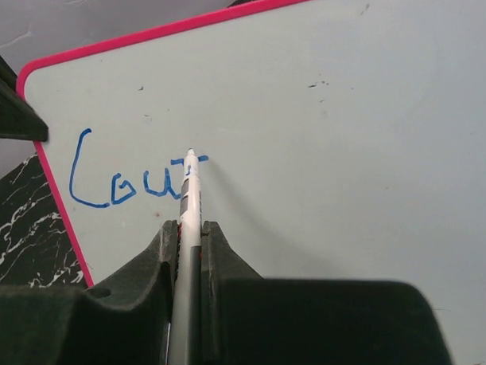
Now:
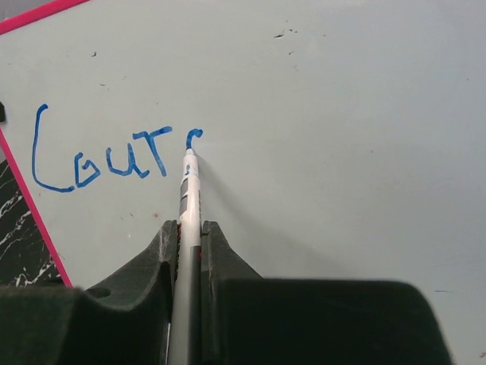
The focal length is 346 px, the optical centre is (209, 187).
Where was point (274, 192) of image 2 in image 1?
[297, 217]
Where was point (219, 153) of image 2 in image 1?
[249, 181]
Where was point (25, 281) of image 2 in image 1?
[39, 286]
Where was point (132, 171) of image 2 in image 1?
[167, 193]
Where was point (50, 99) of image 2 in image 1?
[94, 124]
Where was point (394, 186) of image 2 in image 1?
[404, 217]
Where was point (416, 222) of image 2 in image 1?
[422, 249]
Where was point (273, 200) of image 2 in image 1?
[296, 224]
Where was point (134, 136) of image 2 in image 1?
[171, 162]
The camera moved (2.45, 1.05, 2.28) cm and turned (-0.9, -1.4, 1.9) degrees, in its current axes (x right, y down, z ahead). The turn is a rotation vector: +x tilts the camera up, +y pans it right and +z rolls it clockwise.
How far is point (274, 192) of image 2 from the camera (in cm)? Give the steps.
Same point in image 1: (297, 217)
Lens distortion: small
Without the rotation = (297, 217) rotated by (0.9, 1.4, -1.9) degrees = (307, 209)
Shift in x = 307 - 274 = 33 px
Pixels from centre = 307 - 209 = 98 px
Depth = (focal length · move right - pixels from centre · move ahead) / shift = (346 · 2.45 - 98 · 2.28) / 33 = (847.7 - 223.44) / 33 = 624.26 / 33 = 18.9 cm
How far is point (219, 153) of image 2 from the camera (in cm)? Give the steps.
Same point in image 1: (249, 181)
Lens distortion: small
Without the rotation = (249, 181) rotated by (0.9, 1.4, -1.9) degrees = (257, 174)
Shift in x = 257 - 219 = 38 px
Pixels from centre = 257 - 209 = 48 px
Depth = (focal length · move right - pixels from centre · move ahead) / shift = (346 · 2.45 - 48 · 2.28) / 38 = (847.7 - 109.44) / 38 = 738.26 / 38 = 19.4 cm
